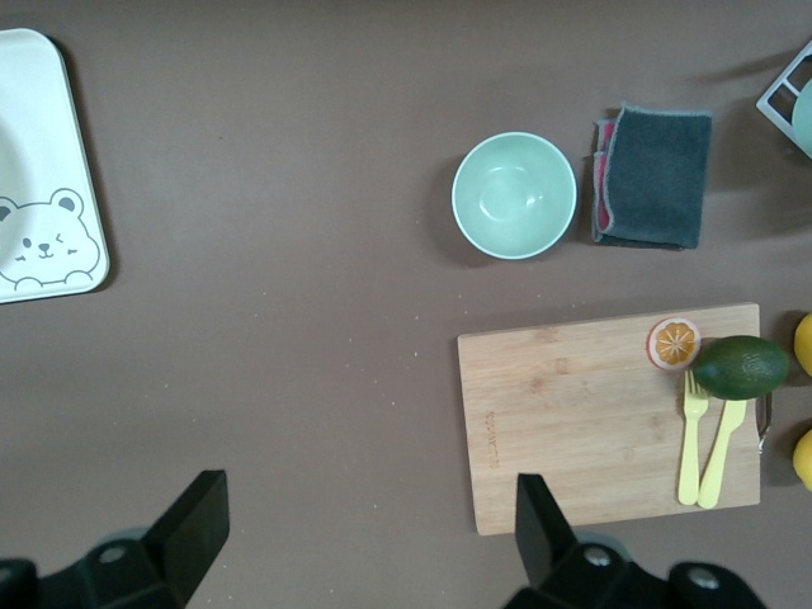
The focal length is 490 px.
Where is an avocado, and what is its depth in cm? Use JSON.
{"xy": [739, 366], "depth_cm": 47.1}
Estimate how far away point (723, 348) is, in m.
0.48
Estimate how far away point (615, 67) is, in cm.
49.9
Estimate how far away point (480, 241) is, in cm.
48.5
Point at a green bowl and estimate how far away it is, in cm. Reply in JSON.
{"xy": [514, 193], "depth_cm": 50.4}
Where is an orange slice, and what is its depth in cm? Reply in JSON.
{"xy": [673, 340], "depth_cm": 52.3}
